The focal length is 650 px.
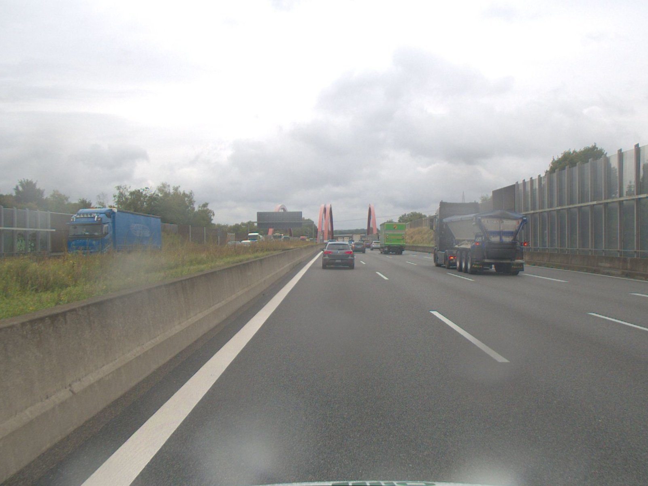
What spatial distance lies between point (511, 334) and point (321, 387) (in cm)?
499

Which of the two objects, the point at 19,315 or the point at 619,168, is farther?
the point at 619,168

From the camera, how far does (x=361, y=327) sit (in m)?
11.5

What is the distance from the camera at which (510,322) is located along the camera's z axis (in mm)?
12040

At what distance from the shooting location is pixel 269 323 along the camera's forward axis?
12.1m

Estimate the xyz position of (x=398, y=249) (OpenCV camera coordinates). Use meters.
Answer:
(9.06, 0.77, 78.78)

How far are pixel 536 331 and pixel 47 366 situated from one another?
8.31 meters

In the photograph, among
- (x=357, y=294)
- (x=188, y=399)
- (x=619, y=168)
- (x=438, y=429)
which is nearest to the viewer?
(x=438, y=429)

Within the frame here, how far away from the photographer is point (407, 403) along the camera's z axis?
20.2 ft

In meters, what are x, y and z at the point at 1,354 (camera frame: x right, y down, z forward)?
(-2.12, 0.70, 4.39)

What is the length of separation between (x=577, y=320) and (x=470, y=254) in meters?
19.2

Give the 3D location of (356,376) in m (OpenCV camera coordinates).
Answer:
(0.37, 1.43, 7.34)

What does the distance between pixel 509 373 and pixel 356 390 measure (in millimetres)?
2022

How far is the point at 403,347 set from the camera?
370 inches

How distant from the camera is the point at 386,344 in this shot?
982 cm

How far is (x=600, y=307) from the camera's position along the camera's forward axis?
1531cm

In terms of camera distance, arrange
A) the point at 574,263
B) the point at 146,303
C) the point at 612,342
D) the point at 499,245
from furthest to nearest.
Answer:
1. the point at 574,263
2. the point at 499,245
3. the point at 612,342
4. the point at 146,303

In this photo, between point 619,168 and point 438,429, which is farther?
point 619,168

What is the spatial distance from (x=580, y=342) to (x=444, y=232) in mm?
29544

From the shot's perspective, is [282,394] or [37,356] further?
[282,394]

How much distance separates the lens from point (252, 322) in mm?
12146

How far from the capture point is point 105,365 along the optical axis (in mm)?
6187

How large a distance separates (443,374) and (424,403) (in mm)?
1328
